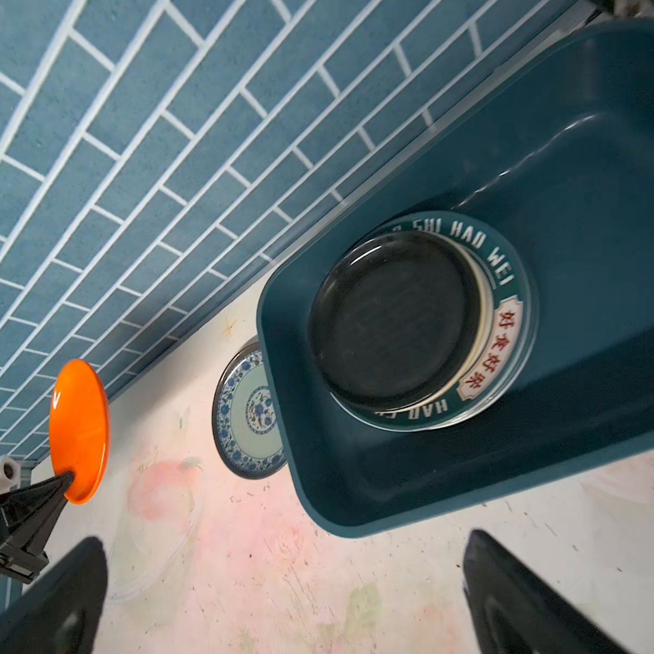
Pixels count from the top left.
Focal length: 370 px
Q1. Is the dark blue plastic bin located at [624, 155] sitting left or right of the fingertips? Reply in plain English.
A1. For the dark blue plastic bin, it's right.

Q2. Would a 500 mm advance of the TCP along its approach vector fall short of the dark blue plastic bin?
A2. no

Q3. In the wrist cam view, is the dark blue plastic bin up or down from where the gripper points, and by how much in millimeters? A rough figure will do. Reply in plain English.
A3. Move 81 mm up.

